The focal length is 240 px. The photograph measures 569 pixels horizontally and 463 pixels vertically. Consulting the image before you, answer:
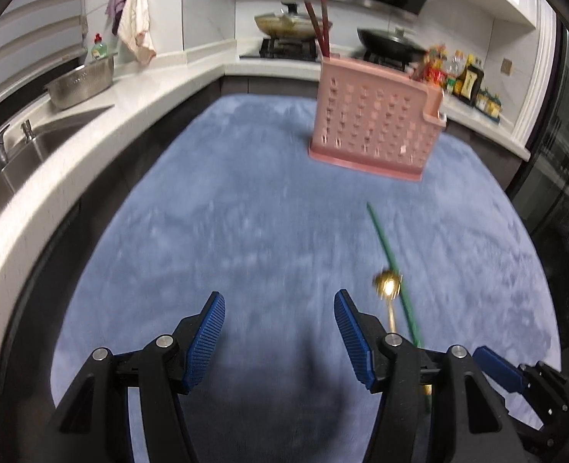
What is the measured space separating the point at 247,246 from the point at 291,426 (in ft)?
0.55

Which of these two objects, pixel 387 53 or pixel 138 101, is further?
pixel 387 53

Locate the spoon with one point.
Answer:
(388, 286)

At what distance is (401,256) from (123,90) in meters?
0.69

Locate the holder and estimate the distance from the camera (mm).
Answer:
(375,125), 271 mm

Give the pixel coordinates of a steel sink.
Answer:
(28, 149)

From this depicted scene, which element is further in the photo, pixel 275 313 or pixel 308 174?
pixel 308 174

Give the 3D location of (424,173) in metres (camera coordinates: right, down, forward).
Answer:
(0.240, -0.099, 0.344)

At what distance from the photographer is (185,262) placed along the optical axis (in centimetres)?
20.9

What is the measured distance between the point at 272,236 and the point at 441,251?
20.5 centimetres

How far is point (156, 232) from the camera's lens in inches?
8.99

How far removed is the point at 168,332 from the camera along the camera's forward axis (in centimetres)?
16.5

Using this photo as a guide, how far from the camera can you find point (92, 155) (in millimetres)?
228

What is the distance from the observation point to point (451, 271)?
22.2cm

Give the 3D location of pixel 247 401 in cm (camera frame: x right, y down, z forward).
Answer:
(-2.6, 12.4, 13.9)

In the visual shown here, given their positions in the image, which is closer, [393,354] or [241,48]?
[393,354]

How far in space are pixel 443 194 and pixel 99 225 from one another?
541 millimetres

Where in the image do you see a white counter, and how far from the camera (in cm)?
(85, 145), 23.0 cm

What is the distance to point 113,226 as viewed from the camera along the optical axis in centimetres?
22.9

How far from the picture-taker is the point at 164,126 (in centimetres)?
40.3

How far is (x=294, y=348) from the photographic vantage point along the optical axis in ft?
0.55
